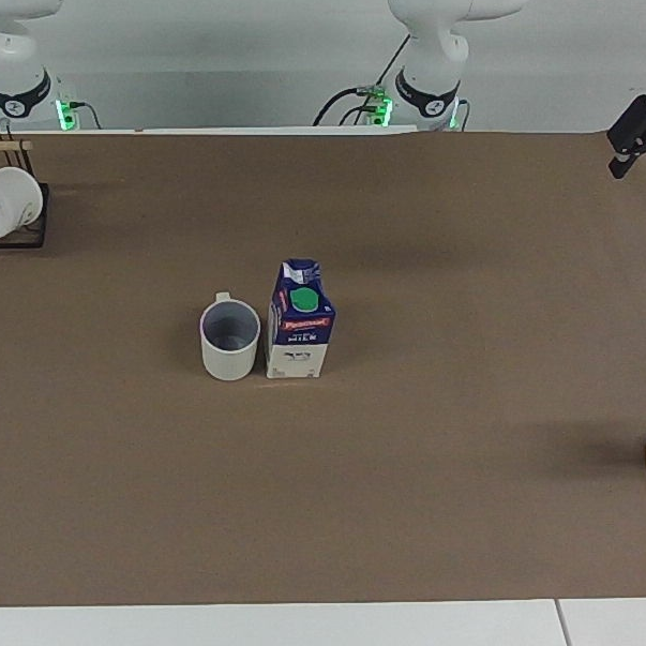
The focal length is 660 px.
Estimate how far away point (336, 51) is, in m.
1.859
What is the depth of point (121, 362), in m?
0.966
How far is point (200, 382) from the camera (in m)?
0.946
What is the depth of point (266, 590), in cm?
78.9
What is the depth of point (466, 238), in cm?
110.6
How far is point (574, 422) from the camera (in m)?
0.922
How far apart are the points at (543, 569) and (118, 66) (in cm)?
156.7
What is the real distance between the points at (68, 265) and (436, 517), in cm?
65.7
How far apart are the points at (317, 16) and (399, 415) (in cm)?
121.1
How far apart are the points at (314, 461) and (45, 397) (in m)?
0.385
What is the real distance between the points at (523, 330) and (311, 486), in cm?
41.6
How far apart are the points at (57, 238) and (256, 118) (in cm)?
109.2
